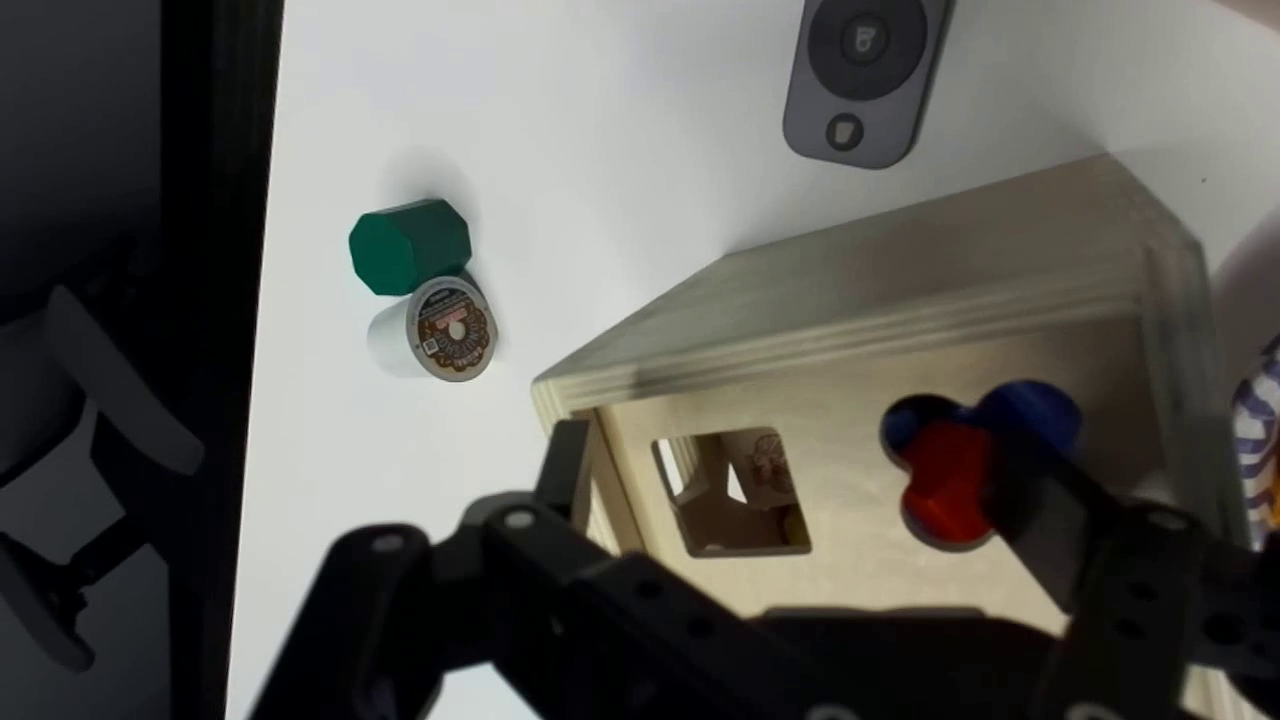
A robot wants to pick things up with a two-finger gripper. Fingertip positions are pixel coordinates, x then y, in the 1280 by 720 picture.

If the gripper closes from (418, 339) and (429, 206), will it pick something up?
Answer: No

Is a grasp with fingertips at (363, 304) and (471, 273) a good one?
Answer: Yes

